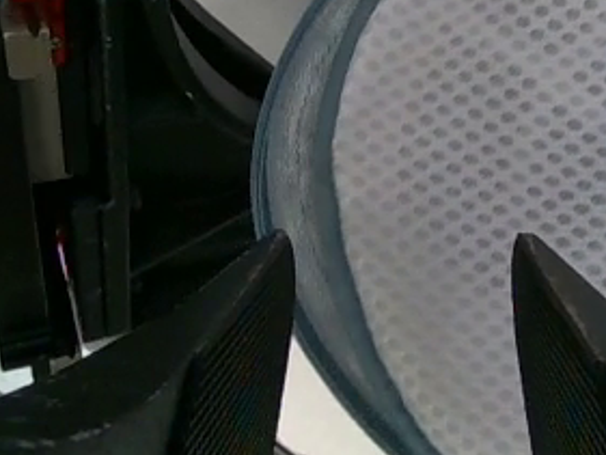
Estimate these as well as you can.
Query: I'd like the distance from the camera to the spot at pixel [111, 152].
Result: about 6.2 in
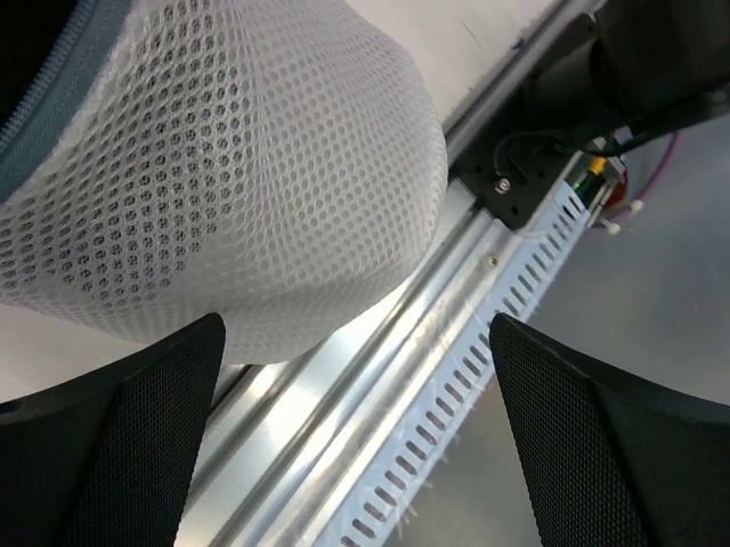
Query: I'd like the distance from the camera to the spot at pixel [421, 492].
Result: about 11.0 in
